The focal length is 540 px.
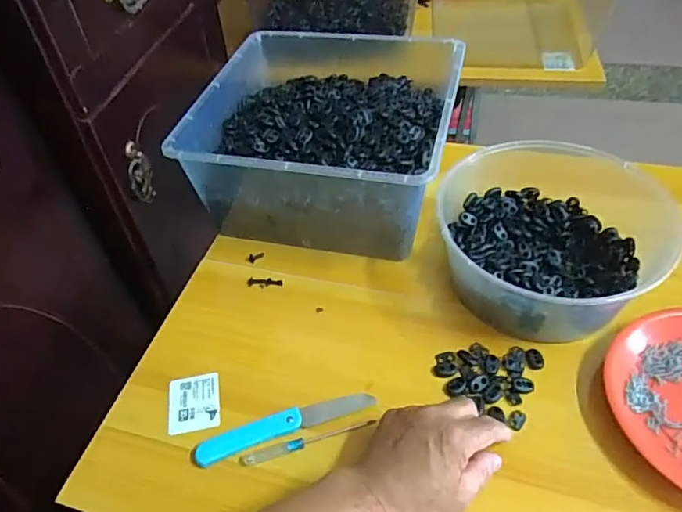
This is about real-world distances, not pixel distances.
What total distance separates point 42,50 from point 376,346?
44.7cm

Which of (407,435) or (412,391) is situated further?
(412,391)

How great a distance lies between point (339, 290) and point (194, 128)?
0.847 ft

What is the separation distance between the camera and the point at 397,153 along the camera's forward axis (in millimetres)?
604

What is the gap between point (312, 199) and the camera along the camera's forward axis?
0.595 meters

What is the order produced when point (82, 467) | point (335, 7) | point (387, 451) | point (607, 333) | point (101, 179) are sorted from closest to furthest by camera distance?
point (387, 451) → point (82, 467) → point (607, 333) → point (101, 179) → point (335, 7)

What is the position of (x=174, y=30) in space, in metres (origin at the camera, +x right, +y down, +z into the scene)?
(-0.231, -0.311, 0.735)

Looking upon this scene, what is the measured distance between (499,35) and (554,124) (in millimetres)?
953

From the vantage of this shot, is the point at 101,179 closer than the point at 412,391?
No

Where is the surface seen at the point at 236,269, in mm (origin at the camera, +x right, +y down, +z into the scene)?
(-126, 17, 641)

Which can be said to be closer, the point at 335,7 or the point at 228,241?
the point at 228,241

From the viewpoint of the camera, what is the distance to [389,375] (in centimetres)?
53.5

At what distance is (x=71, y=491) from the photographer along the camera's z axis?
1.507 feet

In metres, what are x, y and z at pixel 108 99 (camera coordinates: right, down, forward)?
(-0.268, -0.179, 0.608)

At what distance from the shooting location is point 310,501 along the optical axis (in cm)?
39.0

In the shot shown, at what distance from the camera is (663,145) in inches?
66.58

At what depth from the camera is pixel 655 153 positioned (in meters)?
1.711

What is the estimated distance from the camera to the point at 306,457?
0.479 m

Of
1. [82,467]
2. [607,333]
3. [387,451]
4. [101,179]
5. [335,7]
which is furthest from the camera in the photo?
[335,7]

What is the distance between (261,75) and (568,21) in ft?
1.945

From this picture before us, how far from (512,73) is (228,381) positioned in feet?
2.452

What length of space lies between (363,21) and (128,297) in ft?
2.107

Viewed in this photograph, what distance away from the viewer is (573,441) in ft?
1.594
